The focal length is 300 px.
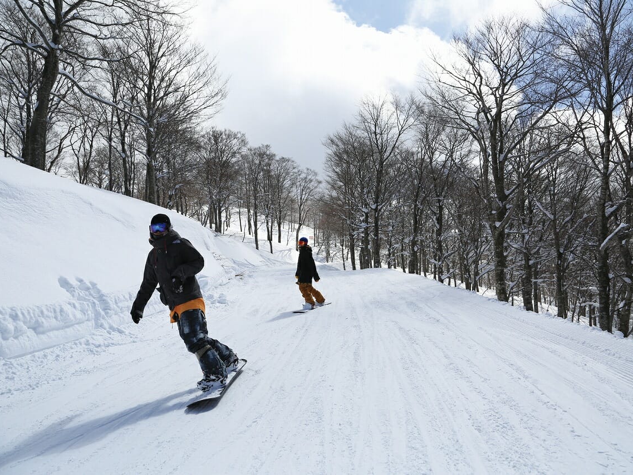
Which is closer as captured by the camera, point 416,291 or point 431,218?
point 416,291

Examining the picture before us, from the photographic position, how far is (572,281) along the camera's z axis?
69.6ft

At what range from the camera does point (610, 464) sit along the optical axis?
1963mm

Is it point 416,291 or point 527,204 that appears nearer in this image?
point 416,291

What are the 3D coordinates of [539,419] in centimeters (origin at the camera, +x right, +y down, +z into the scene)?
(192, 156, 251)

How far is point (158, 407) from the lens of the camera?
3.23 metres

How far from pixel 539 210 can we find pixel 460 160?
606cm

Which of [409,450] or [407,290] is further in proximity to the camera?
[407,290]

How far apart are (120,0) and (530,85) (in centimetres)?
1397

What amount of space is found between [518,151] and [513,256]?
35.0ft

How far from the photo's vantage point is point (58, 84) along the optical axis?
21987 millimetres

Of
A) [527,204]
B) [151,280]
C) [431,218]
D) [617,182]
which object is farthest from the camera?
[431,218]

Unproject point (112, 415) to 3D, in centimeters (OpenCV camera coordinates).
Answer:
(-207, 181, 313)

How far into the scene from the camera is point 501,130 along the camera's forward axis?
37.2 ft

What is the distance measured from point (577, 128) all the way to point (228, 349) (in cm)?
1232

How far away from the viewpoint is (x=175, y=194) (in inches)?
1123

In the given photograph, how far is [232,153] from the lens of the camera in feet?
109

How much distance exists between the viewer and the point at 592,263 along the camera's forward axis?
17.1 metres

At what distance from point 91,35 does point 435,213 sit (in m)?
20.9

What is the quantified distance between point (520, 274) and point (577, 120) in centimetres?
1507

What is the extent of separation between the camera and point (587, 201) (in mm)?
15554

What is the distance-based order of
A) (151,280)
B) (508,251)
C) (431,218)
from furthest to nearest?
(431,218) > (508,251) > (151,280)

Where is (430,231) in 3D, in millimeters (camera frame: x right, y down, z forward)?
(13789, -748, 35754)
